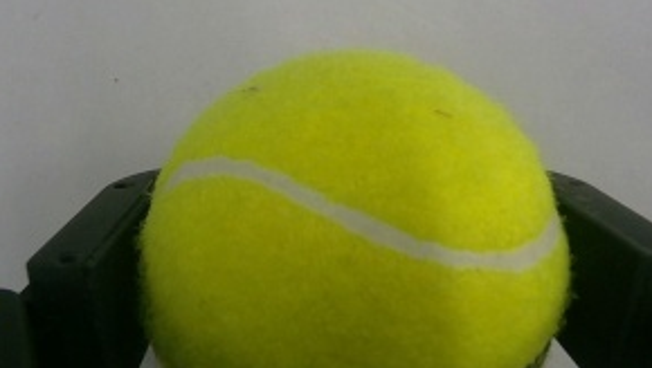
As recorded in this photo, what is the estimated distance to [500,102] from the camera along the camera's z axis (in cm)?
12.1

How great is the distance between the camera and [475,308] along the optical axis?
0.206 ft

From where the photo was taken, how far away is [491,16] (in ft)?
0.410

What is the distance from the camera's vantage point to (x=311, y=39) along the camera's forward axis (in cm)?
12.5

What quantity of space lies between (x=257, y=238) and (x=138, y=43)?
3.36 inches

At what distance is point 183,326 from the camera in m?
0.067

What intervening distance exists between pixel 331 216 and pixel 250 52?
0.075 m

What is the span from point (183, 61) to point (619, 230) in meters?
0.102

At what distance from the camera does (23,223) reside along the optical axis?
4.61 inches

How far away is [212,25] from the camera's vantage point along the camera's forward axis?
126 millimetres

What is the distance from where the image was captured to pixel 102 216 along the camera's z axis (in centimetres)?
8.2

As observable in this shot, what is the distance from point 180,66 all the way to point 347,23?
4.3 cm

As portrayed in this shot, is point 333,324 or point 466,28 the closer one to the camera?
point 333,324

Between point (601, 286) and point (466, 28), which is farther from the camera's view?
point (466, 28)

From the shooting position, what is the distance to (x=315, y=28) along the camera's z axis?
0.125 meters

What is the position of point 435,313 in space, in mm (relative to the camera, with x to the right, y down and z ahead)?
(14, 16, 62)

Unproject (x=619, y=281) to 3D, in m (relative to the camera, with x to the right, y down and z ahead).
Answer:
(0.045, 0.015, 0.076)

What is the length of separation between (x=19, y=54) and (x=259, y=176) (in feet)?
0.326

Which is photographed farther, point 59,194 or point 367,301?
point 59,194

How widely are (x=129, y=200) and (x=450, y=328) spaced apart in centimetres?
5.9

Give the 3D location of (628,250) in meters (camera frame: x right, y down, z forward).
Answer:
(0.046, 0.010, 0.075)
